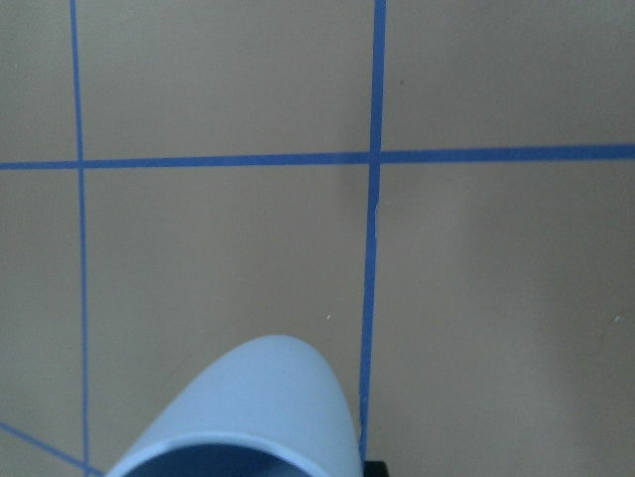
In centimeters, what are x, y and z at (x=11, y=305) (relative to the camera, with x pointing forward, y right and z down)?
(61.1, -41.0, 9.2)

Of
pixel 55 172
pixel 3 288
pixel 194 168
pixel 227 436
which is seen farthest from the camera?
pixel 3 288

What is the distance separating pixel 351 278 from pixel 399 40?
0.20 meters

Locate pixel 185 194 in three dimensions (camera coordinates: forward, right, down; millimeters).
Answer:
(472, -137, -44)

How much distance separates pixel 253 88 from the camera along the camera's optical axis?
1.413ft

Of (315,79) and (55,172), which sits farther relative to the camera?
(55,172)

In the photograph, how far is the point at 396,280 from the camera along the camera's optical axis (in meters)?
0.38

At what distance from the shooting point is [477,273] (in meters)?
0.35

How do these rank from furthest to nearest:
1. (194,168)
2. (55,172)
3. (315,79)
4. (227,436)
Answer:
(55,172) > (194,168) > (315,79) > (227,436)

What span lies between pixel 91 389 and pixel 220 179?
309mm

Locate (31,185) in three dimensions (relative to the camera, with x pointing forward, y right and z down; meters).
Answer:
(0.584, -0.367, -0.066)

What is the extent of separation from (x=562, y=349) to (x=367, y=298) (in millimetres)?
149

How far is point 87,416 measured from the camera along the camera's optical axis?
549 millimetres

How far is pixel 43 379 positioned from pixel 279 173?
1.411ft

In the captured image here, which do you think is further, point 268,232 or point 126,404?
point 126,404

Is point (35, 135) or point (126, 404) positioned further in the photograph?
point (35, 135)

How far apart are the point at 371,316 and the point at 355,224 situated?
7.9cm

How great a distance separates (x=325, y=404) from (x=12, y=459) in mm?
685

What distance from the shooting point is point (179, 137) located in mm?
473

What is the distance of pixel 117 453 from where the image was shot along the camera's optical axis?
1.728 ft

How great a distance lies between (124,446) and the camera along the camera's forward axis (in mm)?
521

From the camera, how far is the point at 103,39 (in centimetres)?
51.4

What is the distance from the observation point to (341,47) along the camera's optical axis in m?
0.39
